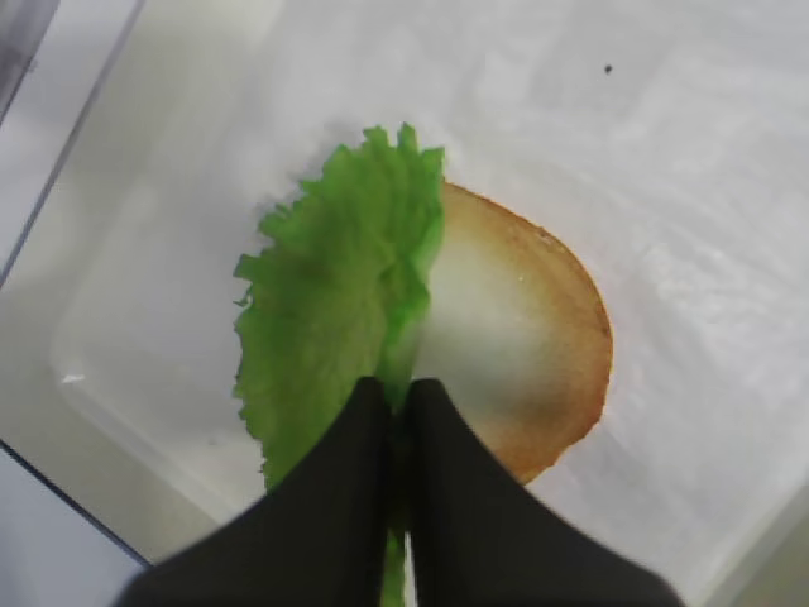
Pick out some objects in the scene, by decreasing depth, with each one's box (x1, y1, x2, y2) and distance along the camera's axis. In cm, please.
1. white parchment paper: [219, 0, 809, 602]; 17.6 cm
2. white tray: [0, 0, 809, 604]; 17.6 cm
3. bread bun: [416, 185, 612, 482]; 17.2 cm

